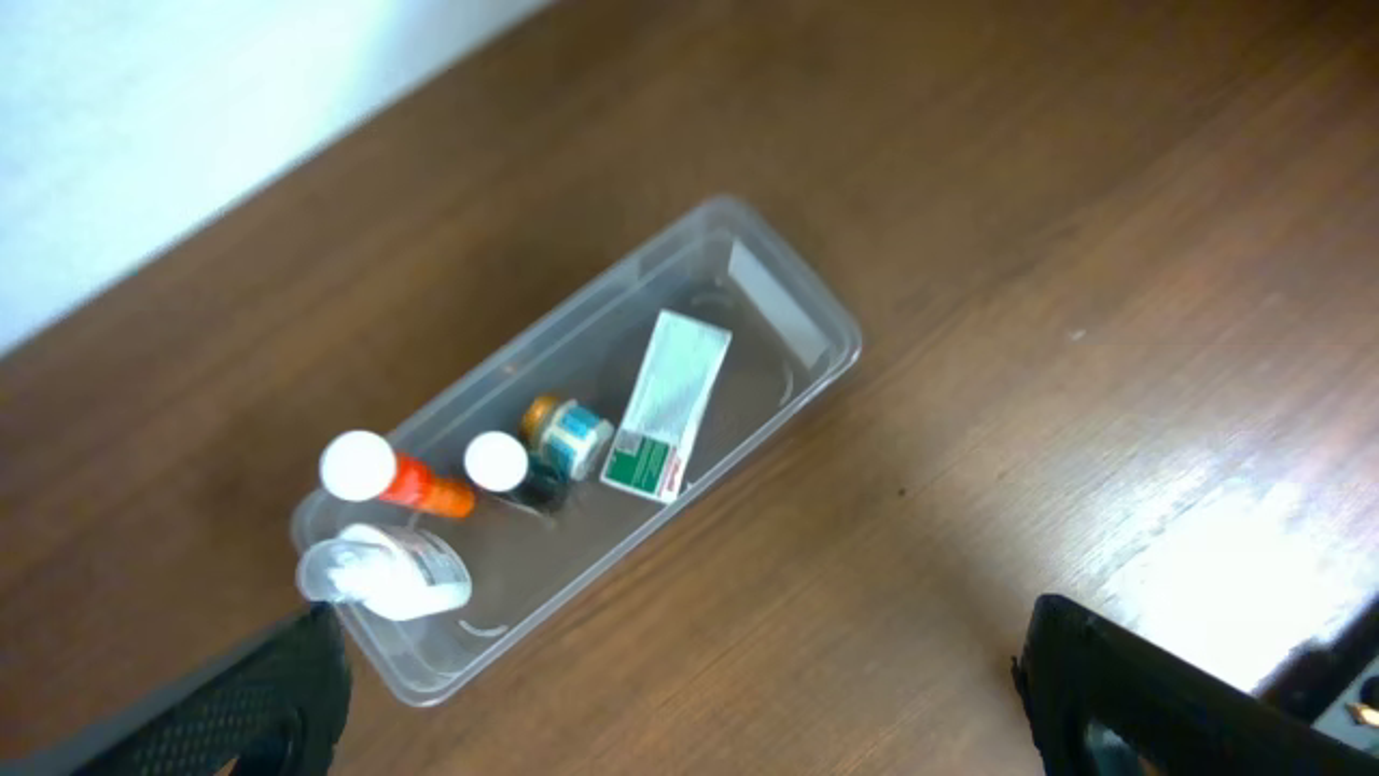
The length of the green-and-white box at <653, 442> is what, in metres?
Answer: 0.122
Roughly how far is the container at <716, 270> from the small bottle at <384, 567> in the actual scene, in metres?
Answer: 0.283
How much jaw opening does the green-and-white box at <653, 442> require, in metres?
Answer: 0.048
